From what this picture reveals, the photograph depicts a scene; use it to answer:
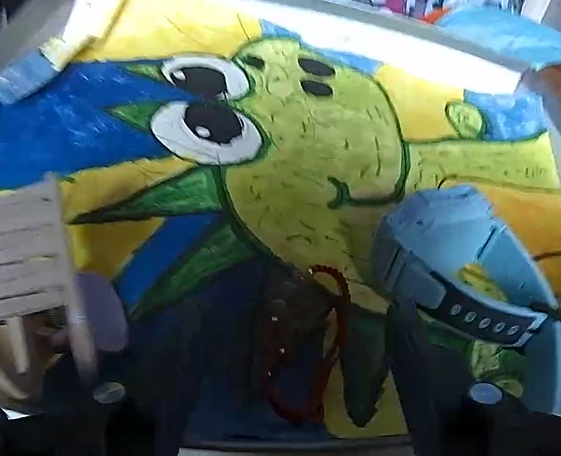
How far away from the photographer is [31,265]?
0.096 m

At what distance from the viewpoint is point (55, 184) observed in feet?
0.371

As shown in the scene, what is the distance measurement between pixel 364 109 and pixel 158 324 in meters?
0.170

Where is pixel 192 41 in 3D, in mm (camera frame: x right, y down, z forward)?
(-54, -112, 243)

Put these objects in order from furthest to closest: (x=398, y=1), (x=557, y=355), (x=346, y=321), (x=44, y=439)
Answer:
(x=398, y=1), (x=346, y=321), (x=557, y=355), (x=44, y=439)

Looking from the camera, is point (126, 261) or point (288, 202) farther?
point (288, 202)

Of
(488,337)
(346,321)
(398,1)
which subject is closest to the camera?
(488,337)

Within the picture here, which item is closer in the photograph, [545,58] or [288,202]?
[288,202]

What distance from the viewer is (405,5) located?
700 millimetres

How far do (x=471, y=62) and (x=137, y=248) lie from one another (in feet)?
0.863

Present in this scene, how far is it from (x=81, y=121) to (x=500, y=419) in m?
0.203

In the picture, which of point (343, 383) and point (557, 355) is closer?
point (557, 355)

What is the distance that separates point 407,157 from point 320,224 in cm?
7.6

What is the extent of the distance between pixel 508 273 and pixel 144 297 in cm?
14.2

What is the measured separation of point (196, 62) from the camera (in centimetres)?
23.5

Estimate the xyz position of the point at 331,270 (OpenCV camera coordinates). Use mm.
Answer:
(21, 18, 176)

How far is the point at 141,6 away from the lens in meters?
0.233

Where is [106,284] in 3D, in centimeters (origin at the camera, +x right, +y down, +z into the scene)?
(-6.3, 2.1, 14.9)

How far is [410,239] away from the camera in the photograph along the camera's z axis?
0.491 feet

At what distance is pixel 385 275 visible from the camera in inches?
6.32

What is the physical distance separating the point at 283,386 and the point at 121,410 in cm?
7.8

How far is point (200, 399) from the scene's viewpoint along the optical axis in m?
0.134

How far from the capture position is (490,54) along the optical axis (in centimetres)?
28.1
